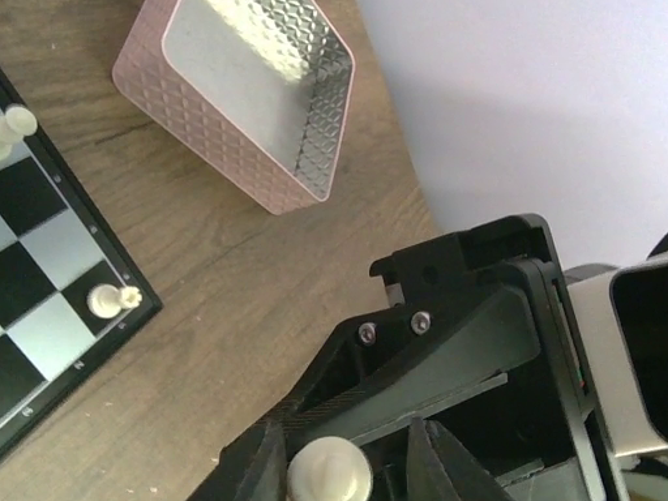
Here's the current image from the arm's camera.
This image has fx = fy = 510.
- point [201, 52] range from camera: 39 cm
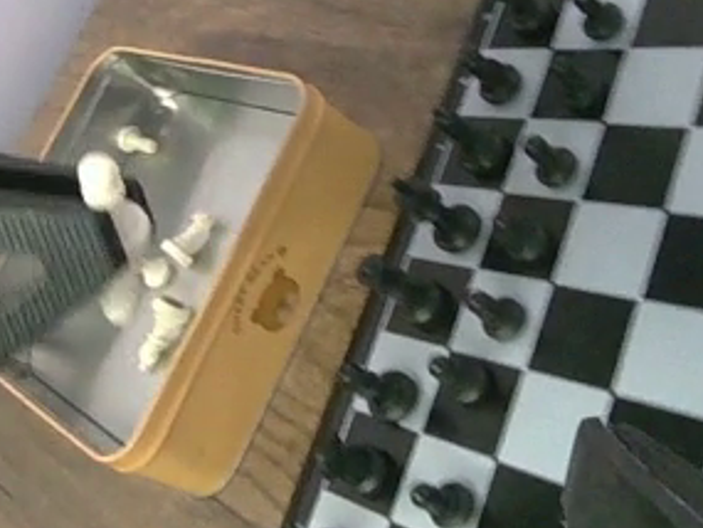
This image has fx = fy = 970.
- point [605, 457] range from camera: 9 cm
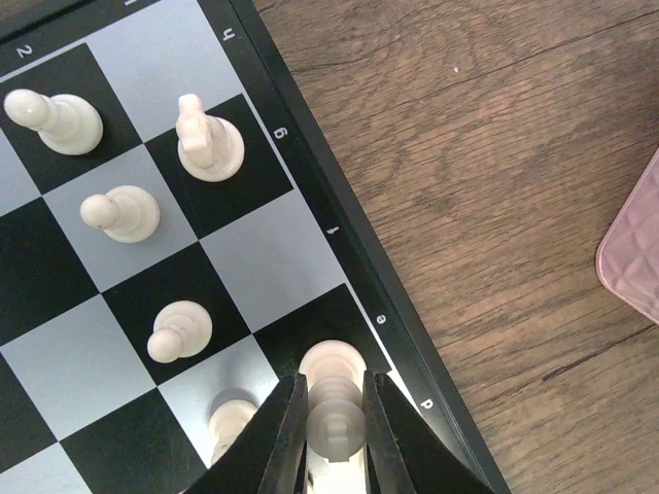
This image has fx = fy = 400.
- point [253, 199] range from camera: 12 cm
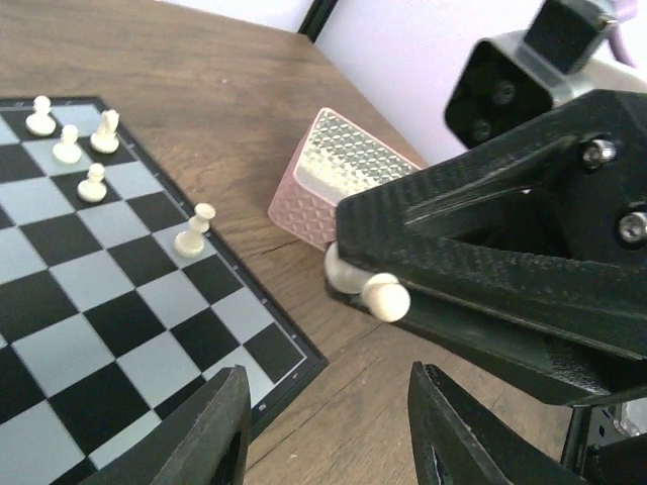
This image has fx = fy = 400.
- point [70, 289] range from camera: 21 cm
